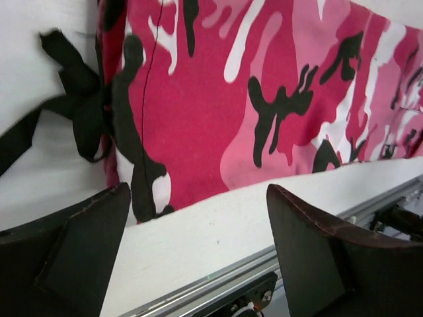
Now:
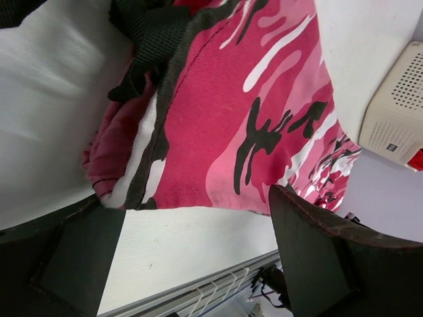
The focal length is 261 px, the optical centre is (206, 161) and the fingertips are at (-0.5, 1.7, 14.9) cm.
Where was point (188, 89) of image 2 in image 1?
[155, 119]
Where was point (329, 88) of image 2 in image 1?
[356, 15]
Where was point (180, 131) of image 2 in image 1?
[169, 148]
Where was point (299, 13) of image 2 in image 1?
out of view
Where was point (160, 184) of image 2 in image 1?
[172, 192]
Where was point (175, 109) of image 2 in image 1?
[151, 138]
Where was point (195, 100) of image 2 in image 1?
[172, 119]
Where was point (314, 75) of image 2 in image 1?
[316, 20]
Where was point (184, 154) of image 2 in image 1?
[187, 160]
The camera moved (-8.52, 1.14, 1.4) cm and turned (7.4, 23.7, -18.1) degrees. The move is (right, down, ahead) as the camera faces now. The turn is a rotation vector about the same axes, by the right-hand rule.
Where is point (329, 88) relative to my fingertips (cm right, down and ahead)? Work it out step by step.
Match in image 1: (356, 15)
Lens distortion: small
Corrected for the turn = (356, 15) rotated by (-7.4, -23.7, 18.1) degrees = (257, 101)
Shift in x = 257 - 329 = -72 px
Pixels from centre = 257 - 206 = 51 px
Depth = (focal length * move right - pixels from centre * move ahead) / shift = (261 * (-8.52) - 51 * 1.4) / (-72) = (-2223.72 - 71.4) / (-72) = -2295.12 / (-72) = 31.9 cm
Right of the camera ~ 15.2 cm
Down from the camera ~ -9.0 cm
From the fingertips = (right, down, depth) - fingertips = (15.2, -9.0, 31.9) - (-0.5, 1.7, 14.9) = (15.7, -10.7, 17.0) cm
Is that point where the fingertips would close? no
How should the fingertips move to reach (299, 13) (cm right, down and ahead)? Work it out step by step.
Match in image 1: out of view, so can't triangulate
Estimated depth ~ 18.6 cm
Right of the camera ~ 6.7 cm
Down from the camera ~ -10.7 cm
From the fingertips = (right, down, depth) - fingertips = (6.7, -10.7, 18.6) - (-0.5, 1.7, 14.9) = (7.2, -12.4, 3.7) cm
Is that point where the fingertips would close? no
